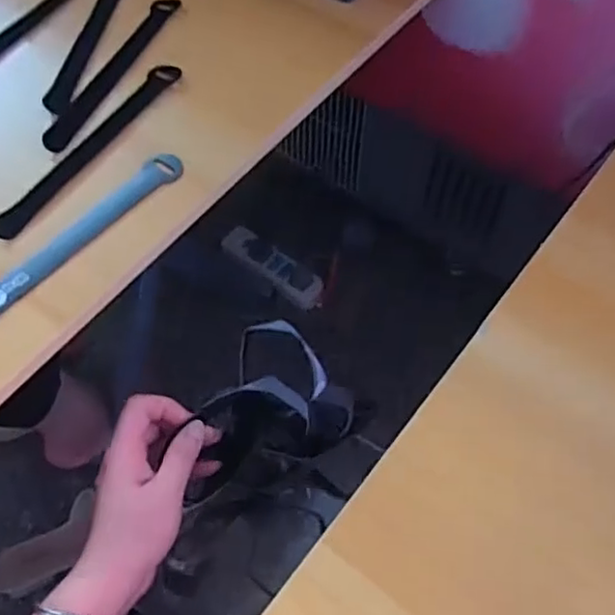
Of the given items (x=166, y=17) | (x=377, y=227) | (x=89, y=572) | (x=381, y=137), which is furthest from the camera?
(x=377, y=227)

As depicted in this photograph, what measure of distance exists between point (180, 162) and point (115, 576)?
290 mm

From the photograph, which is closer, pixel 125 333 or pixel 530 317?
pixel 530 317

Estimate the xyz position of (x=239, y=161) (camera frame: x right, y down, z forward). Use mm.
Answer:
(-51, -109, 492)

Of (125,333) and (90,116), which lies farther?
(125,333)

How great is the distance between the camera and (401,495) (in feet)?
1.246

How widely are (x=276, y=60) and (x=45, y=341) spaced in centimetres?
30.8

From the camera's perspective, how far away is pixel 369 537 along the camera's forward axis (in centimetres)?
36.5

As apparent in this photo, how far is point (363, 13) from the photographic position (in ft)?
1.987

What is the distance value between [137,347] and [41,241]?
1.013ft

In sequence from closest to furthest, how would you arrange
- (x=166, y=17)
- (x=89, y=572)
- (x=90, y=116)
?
(x=89, y=572) < (x=90, y=116) < (x=166, y=17)

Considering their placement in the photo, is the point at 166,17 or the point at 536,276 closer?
the point at 536,276

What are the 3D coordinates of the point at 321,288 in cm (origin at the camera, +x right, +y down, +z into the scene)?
(2.2, -3.1, 106.6)

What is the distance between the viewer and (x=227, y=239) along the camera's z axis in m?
1.115

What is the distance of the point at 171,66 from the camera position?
1.826 ft

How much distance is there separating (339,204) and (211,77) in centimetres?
64.9

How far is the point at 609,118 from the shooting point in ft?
2.174

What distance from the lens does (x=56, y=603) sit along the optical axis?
351 mm

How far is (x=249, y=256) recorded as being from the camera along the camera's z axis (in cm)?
109.8

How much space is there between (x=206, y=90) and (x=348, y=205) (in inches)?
25.90

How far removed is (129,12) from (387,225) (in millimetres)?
626

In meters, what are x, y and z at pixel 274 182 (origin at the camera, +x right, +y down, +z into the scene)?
(-0.060, -0.228, 1.206)

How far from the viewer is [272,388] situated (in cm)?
43.4
